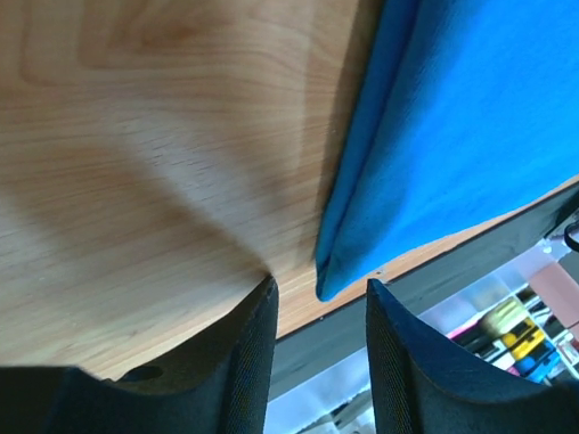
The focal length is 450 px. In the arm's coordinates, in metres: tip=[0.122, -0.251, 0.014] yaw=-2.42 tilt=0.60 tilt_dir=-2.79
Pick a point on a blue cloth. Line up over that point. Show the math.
Blue cloth: pixel (522, 65)
Spot straight below the gripper: (311, 276)
Gap right in the picture ~ 0.053 m
Gap up in the picture ~ 0.071 m
Picture right, in the arm's axes = (cos(yaw), sin(yaw)) = (cos(-2.42), sin(-2.42)) = (-0.751, -0.661)
Picture up, in the arm's axes = (-sin(yaw), cos(yaw)) = (0.661, -0.751)
Move = gap right * picture right + gap up * picture up = 0.053 * (-0.751, -0.661) + 0.071 * (0.661, -0.751) = (0.007, -0.088) m
New position = tip + move = (0.122, -0.251) + (0.007, -0.088) = (0.129, -0.339) m
Distance to move = sqrt(0.007**2 + (-0.088)**2) = 0.088 m
Already lined up (within 0.02 m)? 0.088 >= 0.02, so no
